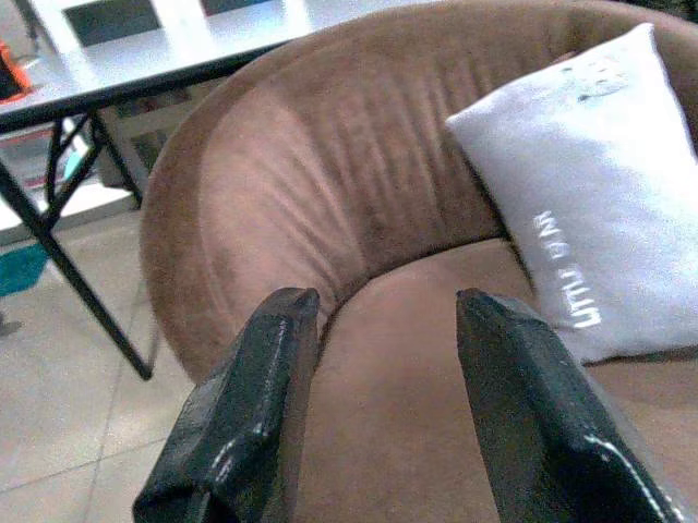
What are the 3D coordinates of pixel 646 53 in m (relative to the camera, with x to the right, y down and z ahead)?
(0.363, -0.258, 0.547)

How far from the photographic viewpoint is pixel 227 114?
0.58 metres

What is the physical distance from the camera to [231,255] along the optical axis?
500mm

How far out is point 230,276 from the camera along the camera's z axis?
1.617 feet

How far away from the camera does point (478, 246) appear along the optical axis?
0.71 metres

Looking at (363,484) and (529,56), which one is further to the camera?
(529,56)

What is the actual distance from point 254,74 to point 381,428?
50.2 centimetres

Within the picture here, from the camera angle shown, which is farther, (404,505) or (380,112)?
(380,112)

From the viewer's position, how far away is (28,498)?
3.132ft

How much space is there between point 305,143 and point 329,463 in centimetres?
41.2

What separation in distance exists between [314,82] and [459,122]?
218 mm

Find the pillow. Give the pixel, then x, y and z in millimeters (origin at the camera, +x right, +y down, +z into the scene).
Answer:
(593, 197), at (272, -73, 499)

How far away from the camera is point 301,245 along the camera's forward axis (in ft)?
1.94

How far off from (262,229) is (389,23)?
1.235 ft

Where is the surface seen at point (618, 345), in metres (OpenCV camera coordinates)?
(0.273, 0.085, 0.455)

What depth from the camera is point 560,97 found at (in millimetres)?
552

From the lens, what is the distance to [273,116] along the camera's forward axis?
605 millimetres
